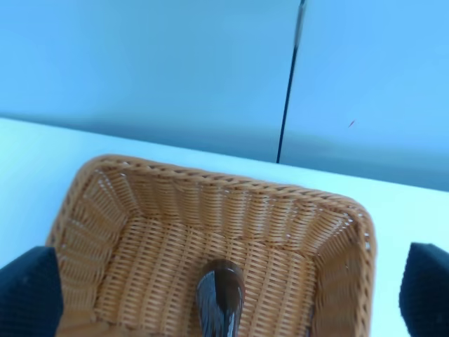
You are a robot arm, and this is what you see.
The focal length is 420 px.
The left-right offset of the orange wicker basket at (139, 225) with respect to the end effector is 99 millimeters left.
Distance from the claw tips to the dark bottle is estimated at 275 millimeters.
